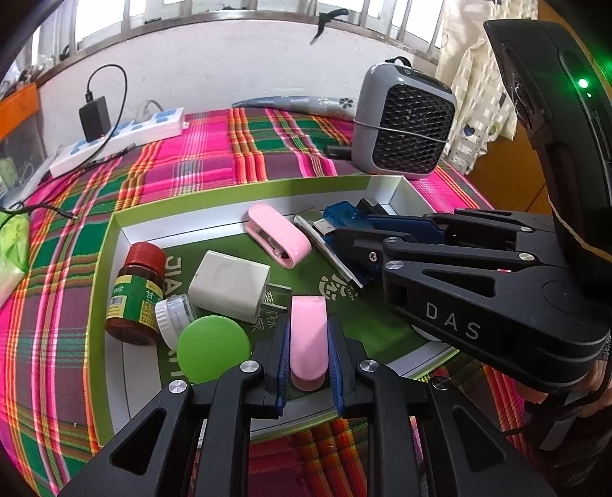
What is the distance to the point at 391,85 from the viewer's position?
6.36 inches

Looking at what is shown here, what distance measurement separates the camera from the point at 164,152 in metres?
0.236

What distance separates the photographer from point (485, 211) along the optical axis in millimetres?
118

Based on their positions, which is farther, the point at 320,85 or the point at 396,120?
the point at 320,85

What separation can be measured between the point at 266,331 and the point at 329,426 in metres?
0.064

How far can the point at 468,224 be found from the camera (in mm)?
108

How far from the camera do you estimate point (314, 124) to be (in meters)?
0.334

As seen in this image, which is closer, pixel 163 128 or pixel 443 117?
pixel 443 117

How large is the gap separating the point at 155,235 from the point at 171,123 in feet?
0.701

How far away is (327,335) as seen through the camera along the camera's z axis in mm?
105

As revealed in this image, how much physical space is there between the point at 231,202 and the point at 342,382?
13.4 centimetres

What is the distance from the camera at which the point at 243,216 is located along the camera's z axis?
17.0 centimetres

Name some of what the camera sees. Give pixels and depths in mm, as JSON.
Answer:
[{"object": "pink case", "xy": [309, 337], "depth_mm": 103}]

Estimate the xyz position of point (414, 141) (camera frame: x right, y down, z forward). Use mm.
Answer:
(116, -125, 207)

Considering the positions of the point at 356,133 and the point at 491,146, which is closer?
the point at 356,133

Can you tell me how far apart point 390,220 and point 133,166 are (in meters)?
0.286

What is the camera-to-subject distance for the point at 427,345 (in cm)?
13.3

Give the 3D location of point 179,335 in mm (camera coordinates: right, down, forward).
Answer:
(-60, 36, 98)
